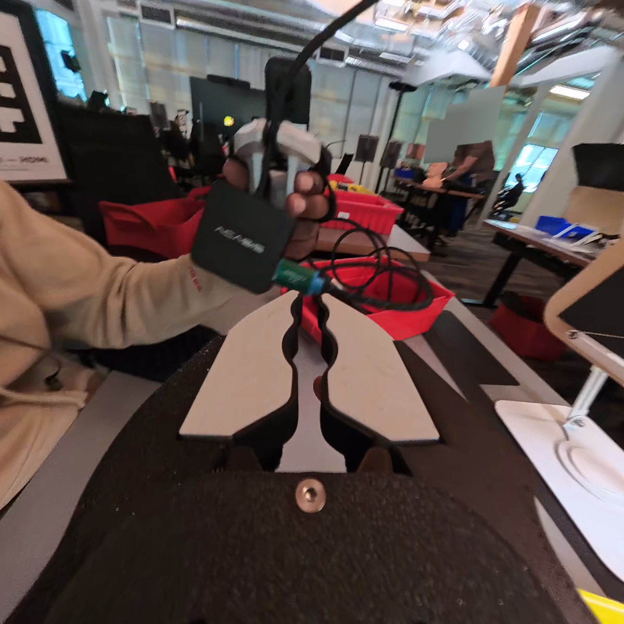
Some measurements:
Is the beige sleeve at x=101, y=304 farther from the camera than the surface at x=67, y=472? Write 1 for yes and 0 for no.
1
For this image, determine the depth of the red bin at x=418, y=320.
Approx. 529 millimeters
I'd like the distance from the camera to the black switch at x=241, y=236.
Approx. 161 millimeters
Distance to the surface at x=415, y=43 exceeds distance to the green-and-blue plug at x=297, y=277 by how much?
Approx. 4608 millimeters
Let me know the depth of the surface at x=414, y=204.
Approx. 3851 millimeters
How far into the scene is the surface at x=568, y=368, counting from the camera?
Approx. 1791 millimeters
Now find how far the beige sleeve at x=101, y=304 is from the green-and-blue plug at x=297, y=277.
Approx. 323 millimeters
